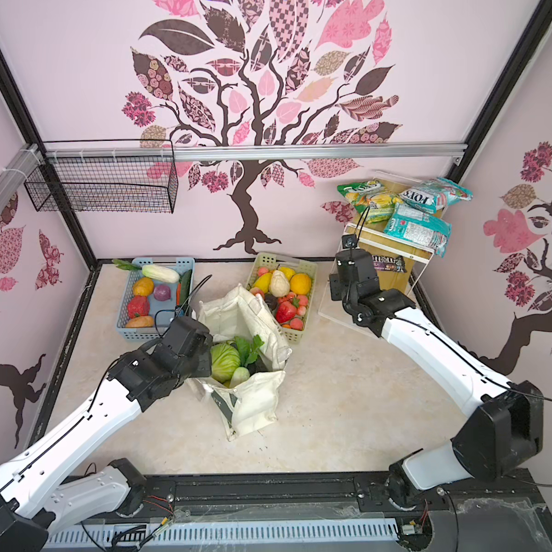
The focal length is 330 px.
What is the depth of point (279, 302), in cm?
107.3
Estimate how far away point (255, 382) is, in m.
0.715
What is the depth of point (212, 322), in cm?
90.2
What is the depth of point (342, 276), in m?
0.650
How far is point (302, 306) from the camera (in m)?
1.057
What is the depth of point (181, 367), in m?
0.564
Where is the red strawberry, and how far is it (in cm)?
(286, 311), 103.7 cm
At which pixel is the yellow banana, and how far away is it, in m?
(262, 282), 1.096 m
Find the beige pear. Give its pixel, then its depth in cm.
(279, 287), 105.1 cm
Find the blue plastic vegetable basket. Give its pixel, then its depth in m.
(155, 293), 1.094 m
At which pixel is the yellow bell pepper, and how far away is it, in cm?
(144, 286), 108.2 cm
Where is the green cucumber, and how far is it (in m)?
(185, 284), 1.070 m
